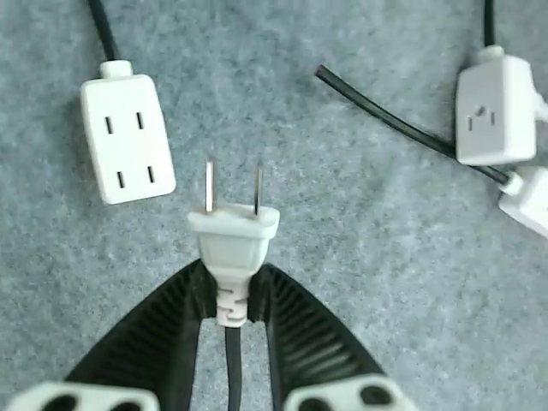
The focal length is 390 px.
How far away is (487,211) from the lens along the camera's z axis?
0.255 meters

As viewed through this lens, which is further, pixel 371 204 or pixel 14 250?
pixel 371 204

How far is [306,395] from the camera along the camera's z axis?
75 mm

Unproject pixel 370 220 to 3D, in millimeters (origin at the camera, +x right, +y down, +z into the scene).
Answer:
(61, 11, 230)

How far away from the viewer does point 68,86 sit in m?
0.181

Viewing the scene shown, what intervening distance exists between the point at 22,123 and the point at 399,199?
0.663 ft

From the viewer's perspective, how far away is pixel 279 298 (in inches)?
4.31

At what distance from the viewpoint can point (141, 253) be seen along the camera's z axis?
0.642 ft

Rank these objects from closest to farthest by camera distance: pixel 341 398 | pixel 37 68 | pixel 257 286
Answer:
pixel 341 398 < pixel 257 286 < pixel 37 68

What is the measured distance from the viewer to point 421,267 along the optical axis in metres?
0.241

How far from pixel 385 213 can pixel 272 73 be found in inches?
4.12

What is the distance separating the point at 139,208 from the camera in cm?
19.4

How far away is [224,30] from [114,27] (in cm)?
5.3

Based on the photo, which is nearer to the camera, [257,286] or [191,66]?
[257,286]

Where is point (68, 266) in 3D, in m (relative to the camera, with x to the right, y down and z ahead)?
(-0.095, 0.031, 0.187)

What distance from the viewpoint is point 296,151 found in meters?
0.214

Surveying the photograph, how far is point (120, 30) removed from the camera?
0.607 feet

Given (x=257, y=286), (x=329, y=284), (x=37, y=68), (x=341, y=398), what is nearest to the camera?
(x=341, y=398)

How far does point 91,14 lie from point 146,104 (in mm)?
55

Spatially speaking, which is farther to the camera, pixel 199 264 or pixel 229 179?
pixel 229 179

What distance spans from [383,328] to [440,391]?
6.4 centimetres

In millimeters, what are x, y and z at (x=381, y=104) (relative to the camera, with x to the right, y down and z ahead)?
(67, -58, 228)

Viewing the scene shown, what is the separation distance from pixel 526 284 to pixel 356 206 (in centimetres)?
13.9
